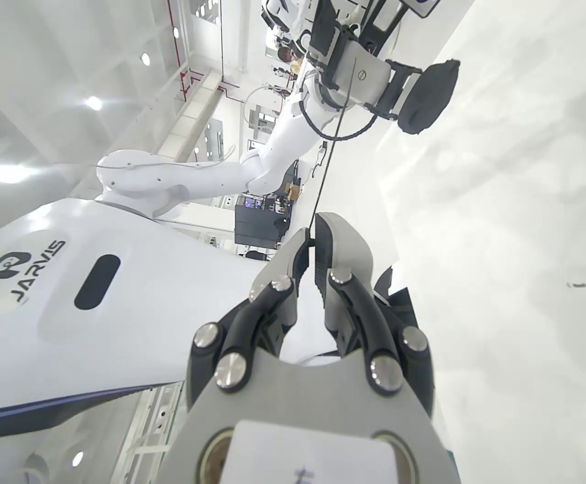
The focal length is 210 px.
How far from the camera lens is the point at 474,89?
328mm

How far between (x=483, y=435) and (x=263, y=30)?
8.412m

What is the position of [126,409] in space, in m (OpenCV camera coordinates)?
(-3.380, 3.352, 3.727)

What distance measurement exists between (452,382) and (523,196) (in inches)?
10.17

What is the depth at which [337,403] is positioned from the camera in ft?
0.170

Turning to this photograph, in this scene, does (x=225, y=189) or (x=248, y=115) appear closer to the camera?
(x=225, y=189)

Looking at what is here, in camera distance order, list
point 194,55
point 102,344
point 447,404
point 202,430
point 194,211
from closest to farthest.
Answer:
point 202,430 → point 102,344 → point 447,404 → point 194,211 → point 194,55

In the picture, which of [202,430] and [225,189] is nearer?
[202,430]

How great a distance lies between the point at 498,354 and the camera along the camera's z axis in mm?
237

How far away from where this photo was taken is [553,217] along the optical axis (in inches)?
8.47

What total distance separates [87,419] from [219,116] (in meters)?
7.864

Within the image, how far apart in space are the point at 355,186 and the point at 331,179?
82.2 centimetres

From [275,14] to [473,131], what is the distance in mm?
2728

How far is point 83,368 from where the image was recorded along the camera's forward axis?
23.3 centimetres

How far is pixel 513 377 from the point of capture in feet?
0.724

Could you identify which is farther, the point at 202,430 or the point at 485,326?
the point at 485,326

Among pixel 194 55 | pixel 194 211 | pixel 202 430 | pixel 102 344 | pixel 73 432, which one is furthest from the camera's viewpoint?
pixel 194 55

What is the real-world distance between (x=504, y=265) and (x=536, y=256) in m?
0.031

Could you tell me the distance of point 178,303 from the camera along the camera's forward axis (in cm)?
29.9

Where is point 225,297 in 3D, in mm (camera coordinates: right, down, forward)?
(-141, 118, 337)

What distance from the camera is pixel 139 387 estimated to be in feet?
0.898

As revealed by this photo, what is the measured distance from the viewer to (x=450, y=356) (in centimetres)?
28.7

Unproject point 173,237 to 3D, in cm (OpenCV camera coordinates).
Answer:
(-23.3, 1.9, 34.5)
